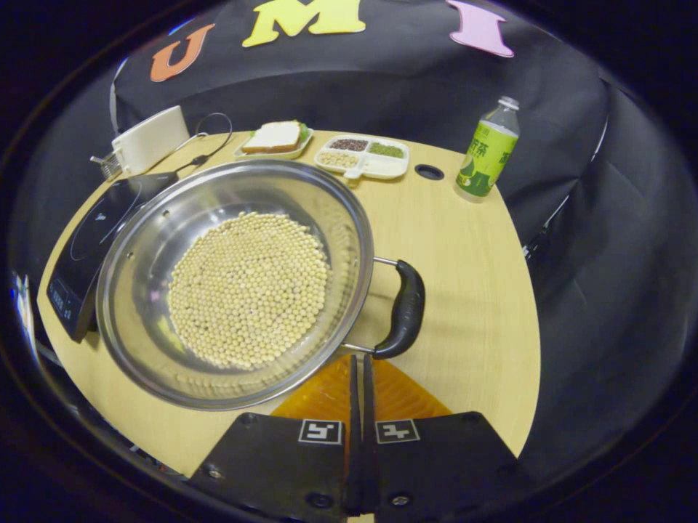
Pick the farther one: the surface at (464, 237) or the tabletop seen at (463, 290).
the surface at (464, 237)
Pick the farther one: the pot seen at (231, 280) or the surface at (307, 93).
the surface at (307, 93)
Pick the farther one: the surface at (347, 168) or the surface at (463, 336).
the surface at (347, 168)
